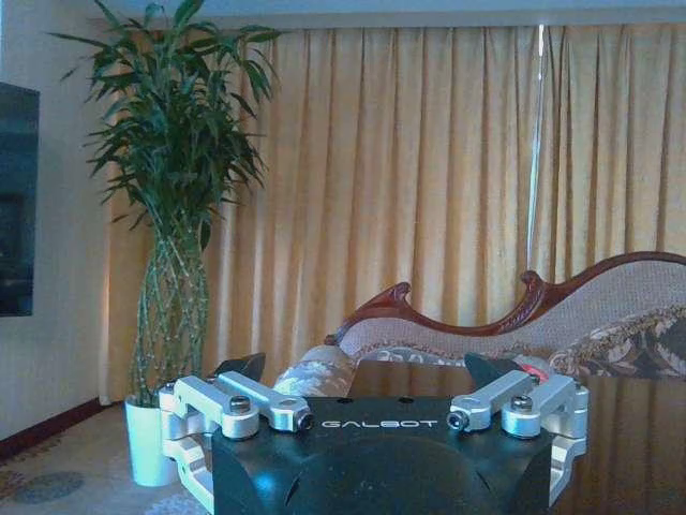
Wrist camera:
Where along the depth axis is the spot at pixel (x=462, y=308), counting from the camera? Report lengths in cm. 241.3 centimeters.
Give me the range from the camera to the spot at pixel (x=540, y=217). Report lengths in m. 2.326 meters.
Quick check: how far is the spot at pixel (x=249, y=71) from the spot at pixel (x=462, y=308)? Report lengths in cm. 169.9 centimeters.
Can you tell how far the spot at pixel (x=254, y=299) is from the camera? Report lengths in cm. 248.1 centimeters.
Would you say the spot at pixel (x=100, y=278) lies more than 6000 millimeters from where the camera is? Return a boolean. False
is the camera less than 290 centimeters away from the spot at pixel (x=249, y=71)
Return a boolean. True
